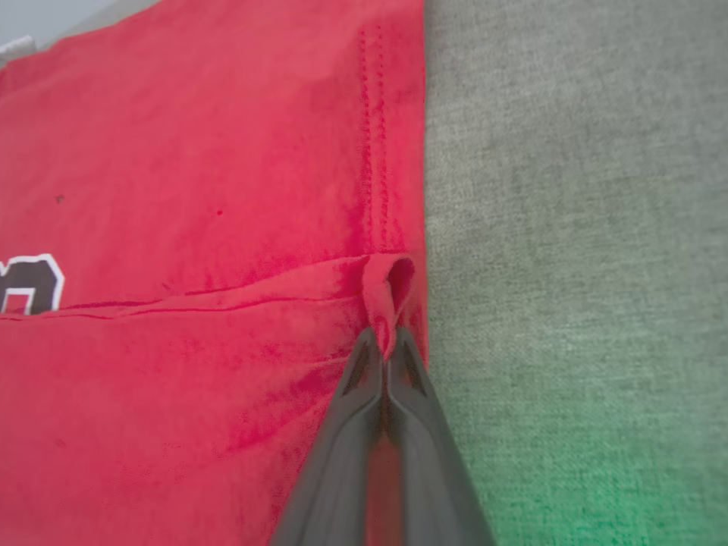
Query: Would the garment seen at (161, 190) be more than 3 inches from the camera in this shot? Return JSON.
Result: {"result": true}
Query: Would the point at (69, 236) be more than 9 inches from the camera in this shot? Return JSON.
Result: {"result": false}
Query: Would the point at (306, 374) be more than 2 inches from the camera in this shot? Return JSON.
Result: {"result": true}
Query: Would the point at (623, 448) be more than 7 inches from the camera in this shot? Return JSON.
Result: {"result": false}
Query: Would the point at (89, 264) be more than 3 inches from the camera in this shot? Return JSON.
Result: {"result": true}
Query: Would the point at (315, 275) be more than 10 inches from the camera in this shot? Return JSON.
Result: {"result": false}
